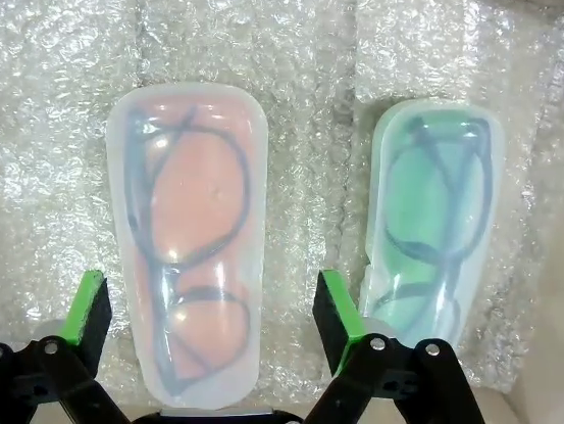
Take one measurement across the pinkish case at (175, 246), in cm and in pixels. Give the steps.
Physical span ≈ 7.0 cm
Edge pixels: (119, 246), (263, 246)
Apparent span = 263 − 119 = 144 px
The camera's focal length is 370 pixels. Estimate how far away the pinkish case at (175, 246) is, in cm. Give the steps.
Distance = focal length × physical span ÷ apparent span = 370 × 7.0 ÷ 144 = 18.0 cm
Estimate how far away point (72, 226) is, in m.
0.17
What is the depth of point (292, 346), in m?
0.20
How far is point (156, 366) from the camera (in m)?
0.20
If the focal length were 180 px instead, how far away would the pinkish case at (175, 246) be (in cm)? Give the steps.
Distance = focal length × physical span ÷ apparent span = 180 × 7.0 ÷ 144 = 8.8 cm
